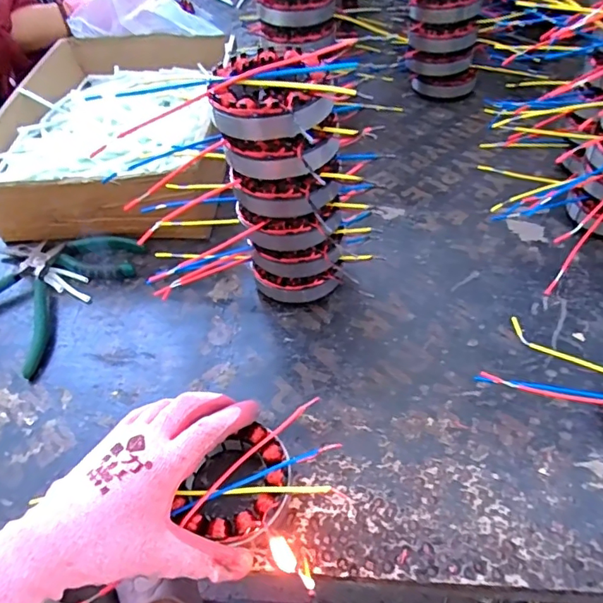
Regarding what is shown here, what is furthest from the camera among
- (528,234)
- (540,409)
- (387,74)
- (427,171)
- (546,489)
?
(387,74)

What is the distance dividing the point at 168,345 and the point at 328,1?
406mm

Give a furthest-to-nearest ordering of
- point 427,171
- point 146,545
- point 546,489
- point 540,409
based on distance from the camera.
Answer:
1. point 427,171
2. point 540,409
3. point 546,489
4. point 146,545

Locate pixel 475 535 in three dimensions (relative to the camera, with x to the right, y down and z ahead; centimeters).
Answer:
(11.4, 15.3, 32.8)

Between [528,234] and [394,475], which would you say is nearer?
[394,475]

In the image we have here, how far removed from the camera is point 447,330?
439 millimetres

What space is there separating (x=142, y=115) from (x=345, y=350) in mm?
407

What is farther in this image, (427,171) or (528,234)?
(427,171)

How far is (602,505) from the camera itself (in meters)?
0.334

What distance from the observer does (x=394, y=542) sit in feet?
1.082

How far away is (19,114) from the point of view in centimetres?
57.8

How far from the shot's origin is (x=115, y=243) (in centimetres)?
53.8

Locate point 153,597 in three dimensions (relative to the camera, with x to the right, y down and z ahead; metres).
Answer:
(-0.179, 0.357, 0.603)

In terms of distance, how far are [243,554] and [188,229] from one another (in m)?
0.333

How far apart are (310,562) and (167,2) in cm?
66.4

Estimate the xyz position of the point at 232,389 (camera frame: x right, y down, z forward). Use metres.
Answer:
(-0.057, 0.073, 0.414)

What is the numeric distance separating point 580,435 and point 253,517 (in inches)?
9.55

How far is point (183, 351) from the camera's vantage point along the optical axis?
44.5 cm

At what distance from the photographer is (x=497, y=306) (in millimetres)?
448

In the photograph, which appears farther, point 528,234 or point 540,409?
point 528,234

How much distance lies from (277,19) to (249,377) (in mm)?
395

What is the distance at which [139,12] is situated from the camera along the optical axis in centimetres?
65.0

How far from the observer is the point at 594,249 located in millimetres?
489
